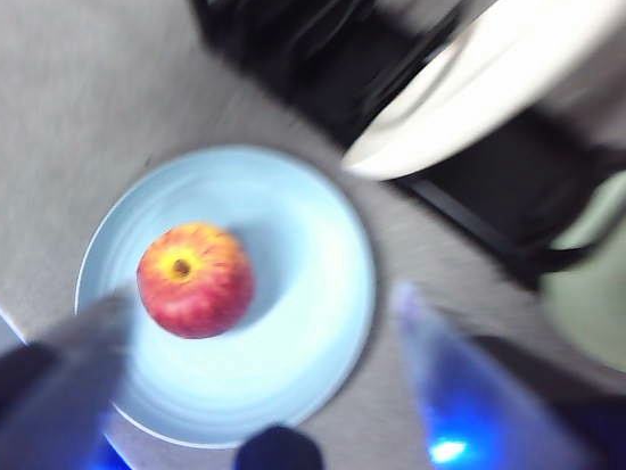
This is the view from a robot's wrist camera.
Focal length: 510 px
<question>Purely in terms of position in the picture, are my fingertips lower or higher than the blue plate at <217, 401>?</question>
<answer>Higher</answer>
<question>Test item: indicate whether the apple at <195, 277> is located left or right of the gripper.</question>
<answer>left</answer>
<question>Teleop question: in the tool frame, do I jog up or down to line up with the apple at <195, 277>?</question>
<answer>down</answer>
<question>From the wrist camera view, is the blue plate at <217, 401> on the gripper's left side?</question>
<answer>Yes</answer>
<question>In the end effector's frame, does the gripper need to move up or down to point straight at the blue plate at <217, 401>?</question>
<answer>down</answer>
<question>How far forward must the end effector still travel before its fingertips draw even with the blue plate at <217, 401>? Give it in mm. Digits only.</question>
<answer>150</answer>
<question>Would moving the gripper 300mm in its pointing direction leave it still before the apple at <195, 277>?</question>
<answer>No</answer>
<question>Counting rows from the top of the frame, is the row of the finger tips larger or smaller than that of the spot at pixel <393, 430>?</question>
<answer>Smaller</answer>
